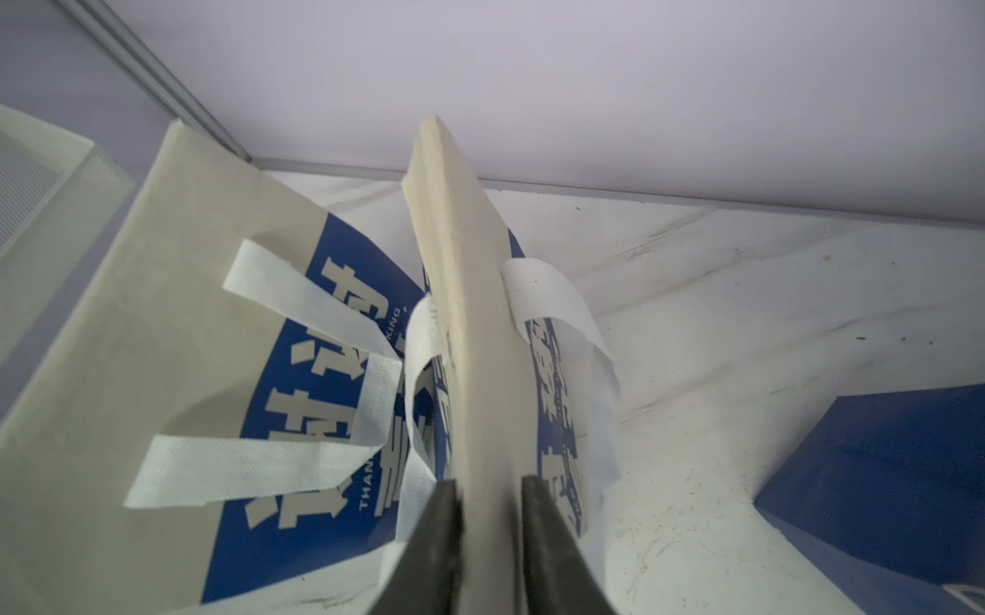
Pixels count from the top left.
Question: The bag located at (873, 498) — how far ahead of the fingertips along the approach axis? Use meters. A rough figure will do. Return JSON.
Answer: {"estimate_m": 0.06}

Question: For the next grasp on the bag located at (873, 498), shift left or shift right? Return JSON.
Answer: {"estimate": "right"}

